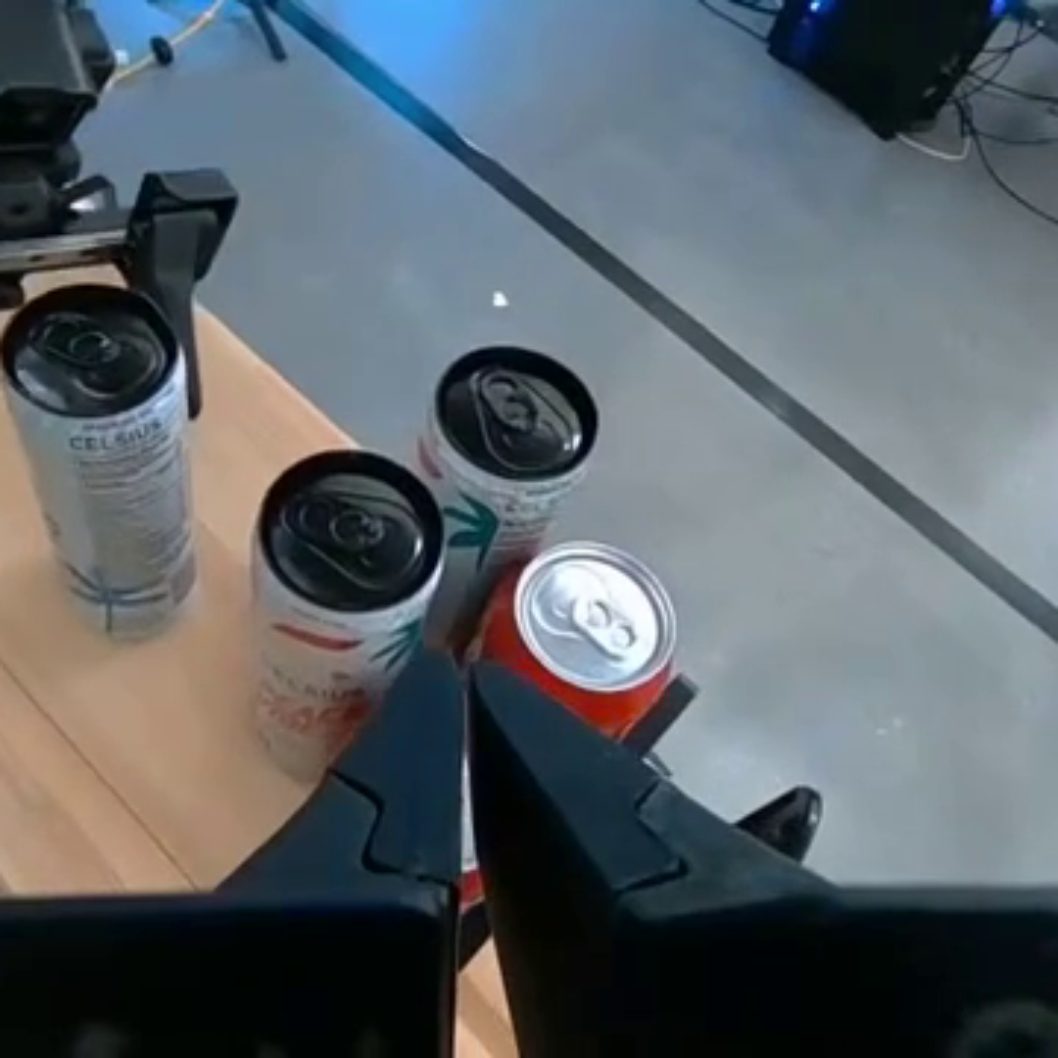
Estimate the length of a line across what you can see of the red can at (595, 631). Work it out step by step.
Real size ≈ 6.0 cm
Edges: (506, 580), (672, 676)
Size in the image = √((672 - 506)² + (676 - 580)²) = 192 px
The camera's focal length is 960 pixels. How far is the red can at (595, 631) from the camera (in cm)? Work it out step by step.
Depth = focal length · real size / size in the image = 960 · 6.0 / 192 = 30.0 cm
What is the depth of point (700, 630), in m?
1.611
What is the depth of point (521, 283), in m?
2.012
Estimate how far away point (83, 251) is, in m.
0.369
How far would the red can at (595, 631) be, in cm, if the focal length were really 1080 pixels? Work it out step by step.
Depth = focal length · real size / size in the image = 1080 · 6.0 / 192 = 33.8 cm
